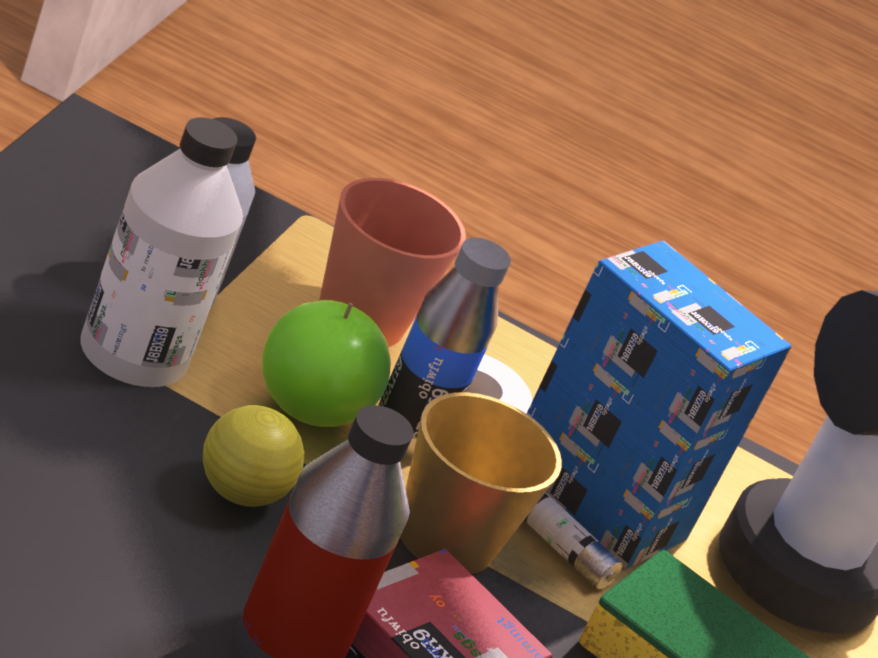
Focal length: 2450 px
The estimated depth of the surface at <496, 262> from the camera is 1.41 m.
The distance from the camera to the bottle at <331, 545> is 1.22 m.
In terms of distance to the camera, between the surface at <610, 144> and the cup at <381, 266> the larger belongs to the surface at <610, 144>.
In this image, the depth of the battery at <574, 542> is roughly 1.43 m.
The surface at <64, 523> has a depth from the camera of 1.32 m.
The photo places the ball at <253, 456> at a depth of 1.35 m.
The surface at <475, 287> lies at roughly 1.41 m from the camera.
